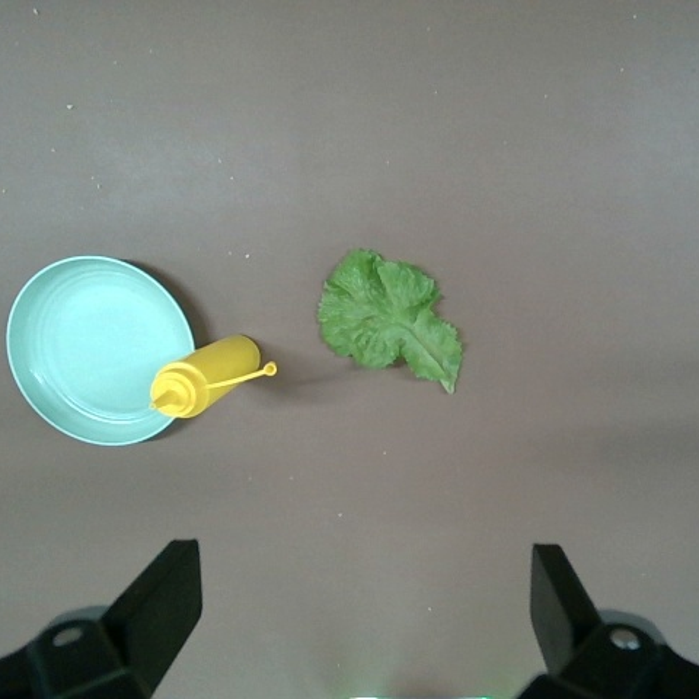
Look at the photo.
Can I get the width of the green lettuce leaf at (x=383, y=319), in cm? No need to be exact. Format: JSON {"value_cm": 14}
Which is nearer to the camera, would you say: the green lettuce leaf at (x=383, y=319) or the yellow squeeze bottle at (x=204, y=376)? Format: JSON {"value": "yellow squeeze bottle"}
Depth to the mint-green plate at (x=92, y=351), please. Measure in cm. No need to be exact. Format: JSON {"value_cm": 59}
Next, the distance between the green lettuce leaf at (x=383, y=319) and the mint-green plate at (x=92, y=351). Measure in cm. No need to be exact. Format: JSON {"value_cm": 31}
